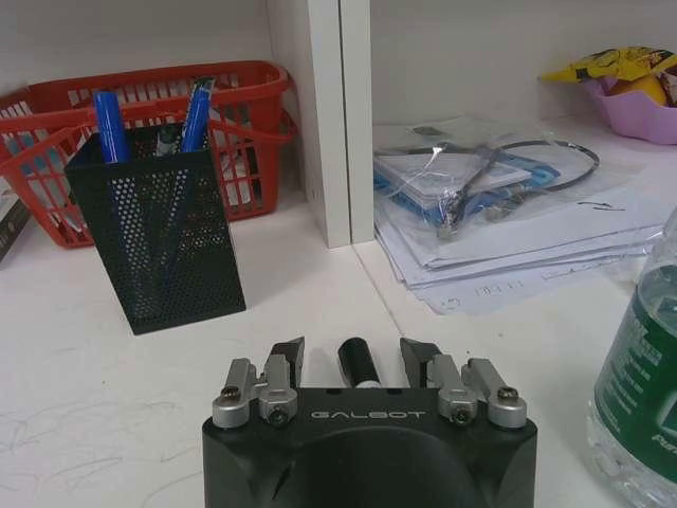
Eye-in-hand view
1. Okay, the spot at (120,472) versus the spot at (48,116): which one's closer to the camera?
the spot at (120,472)
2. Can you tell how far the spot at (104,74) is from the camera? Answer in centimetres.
approximately 43.3 centimeters
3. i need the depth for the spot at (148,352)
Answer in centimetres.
approximately 24.7 centimeters
